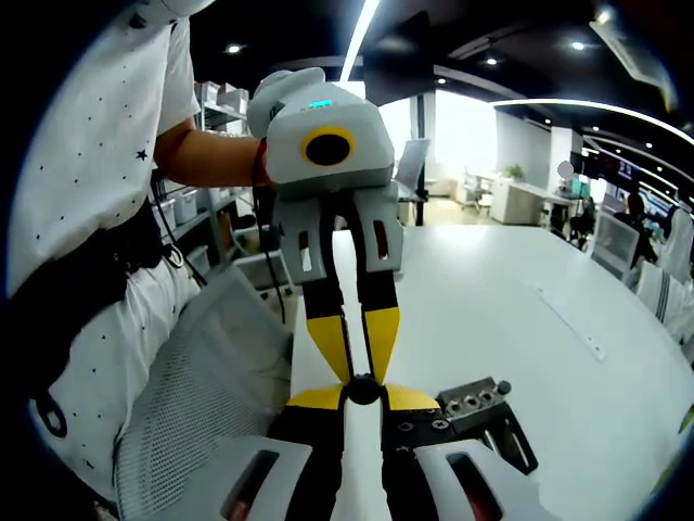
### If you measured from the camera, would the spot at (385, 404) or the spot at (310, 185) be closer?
spot at (385, 404)

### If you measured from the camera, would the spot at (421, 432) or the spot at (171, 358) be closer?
spot at (421, 432)

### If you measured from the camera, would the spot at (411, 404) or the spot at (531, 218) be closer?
spot at (411, 404)

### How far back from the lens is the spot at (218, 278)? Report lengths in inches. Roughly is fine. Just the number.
12

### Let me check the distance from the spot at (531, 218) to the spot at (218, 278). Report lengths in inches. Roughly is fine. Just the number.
165

